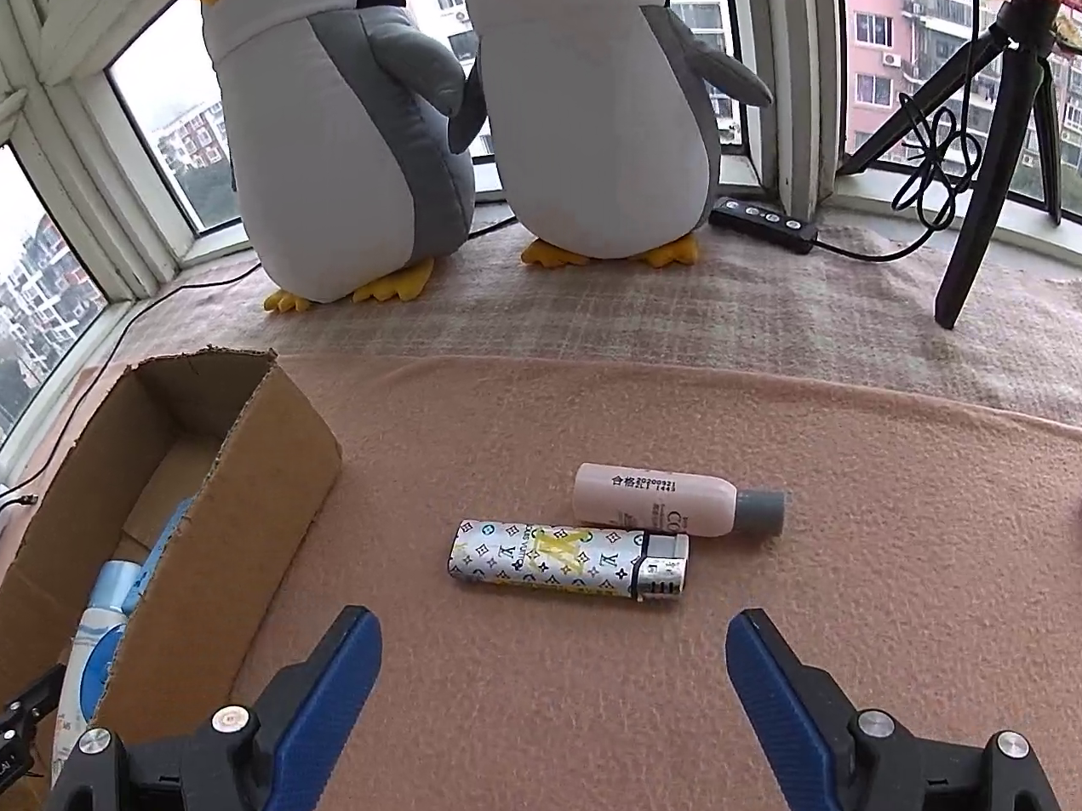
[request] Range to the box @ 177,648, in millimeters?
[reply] 145 mm.
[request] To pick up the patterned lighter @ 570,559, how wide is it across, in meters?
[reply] 0.022 m.
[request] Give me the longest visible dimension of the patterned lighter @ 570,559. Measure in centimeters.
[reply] 8.0 cm.
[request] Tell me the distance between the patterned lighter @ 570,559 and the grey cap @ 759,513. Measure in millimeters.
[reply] 64 mm.
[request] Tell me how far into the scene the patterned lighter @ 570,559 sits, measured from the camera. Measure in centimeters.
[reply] 17.1 cm.
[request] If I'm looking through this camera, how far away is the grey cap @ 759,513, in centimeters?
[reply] 16.1 cm.
